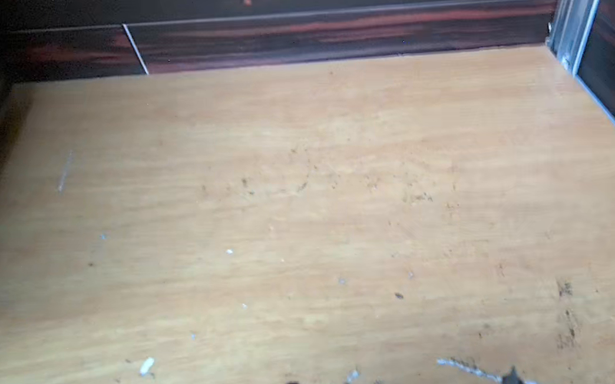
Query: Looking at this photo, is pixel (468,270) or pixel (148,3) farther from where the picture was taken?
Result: pixel (148,3)
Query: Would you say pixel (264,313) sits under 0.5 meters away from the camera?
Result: yep
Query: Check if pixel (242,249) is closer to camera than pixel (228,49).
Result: yep
